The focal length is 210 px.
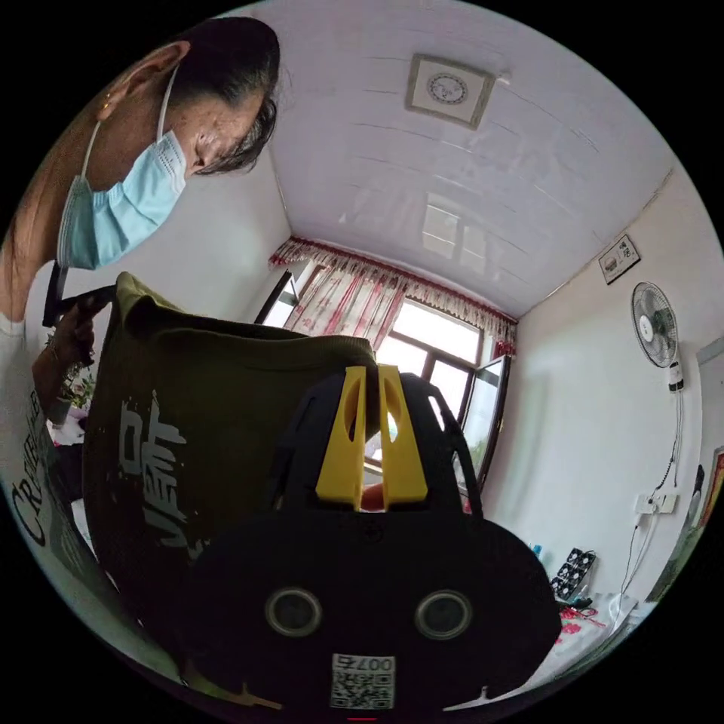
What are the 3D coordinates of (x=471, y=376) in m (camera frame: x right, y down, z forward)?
(1.778, 0.122, 3.167)

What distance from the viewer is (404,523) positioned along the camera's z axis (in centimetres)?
4.7

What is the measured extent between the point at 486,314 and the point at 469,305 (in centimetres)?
33.1

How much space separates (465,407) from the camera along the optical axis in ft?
10.052

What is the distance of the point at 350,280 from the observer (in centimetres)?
310.8

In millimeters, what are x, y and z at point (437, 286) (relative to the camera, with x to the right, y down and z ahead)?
(1182, -1304, 3072)

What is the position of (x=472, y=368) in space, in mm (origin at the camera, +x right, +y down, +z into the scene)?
(1780, -12, 3146)

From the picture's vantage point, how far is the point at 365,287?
3081 mm

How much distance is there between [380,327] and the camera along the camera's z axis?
2.982 metres

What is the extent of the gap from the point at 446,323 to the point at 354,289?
1.586m

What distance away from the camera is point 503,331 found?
2937mm

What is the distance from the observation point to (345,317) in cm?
298.6

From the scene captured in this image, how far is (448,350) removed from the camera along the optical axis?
3.201 metres

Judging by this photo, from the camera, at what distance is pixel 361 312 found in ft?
9.871
